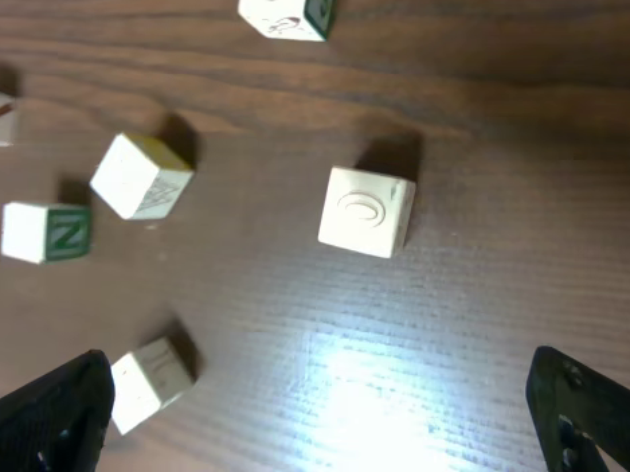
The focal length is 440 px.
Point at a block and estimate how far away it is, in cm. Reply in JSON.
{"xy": [371, 197], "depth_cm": 16.6}
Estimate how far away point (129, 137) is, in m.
0.210
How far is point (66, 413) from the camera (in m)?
0.079
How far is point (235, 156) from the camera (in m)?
0.221
